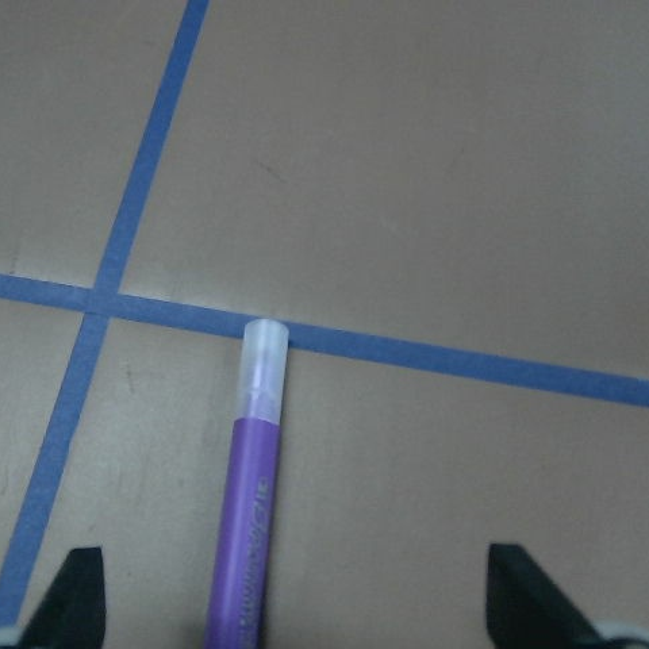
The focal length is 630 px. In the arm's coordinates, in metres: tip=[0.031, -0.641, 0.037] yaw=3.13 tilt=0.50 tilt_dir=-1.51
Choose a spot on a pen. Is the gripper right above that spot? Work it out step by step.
Pen: pixel (254, 514)
Going straight down, the gripper lands at: (296, 558)
Error right in the picture ~ -0.012 m
Error up in the picture ~ 0.013 m
Picture right, in the arm's axes = (cos(yaw), sin(yaw)) = (cos(3.13), sin(3.13)) = (-1.000, 0.012)
Picture up, in the arm's axes = (-sin(yaw), cos(yaw)) = (-0.012, -1.000)
Move = error right * picture right + error up * picture up = -0.012 * (-1.000, 0.012) + 0.013 * (-0.012, -1.000) = (0.012, -0.013) m
Goal = tip + move = (0.031, -0.641) + (0.012, -0.013) = (0.043, -0.654) m
Length of the move = sqrt(0.012**2 + (-0.013)**2) = 0.018 m
Lined up (within 0.02 m)? 0.018 < 0.02, so yes
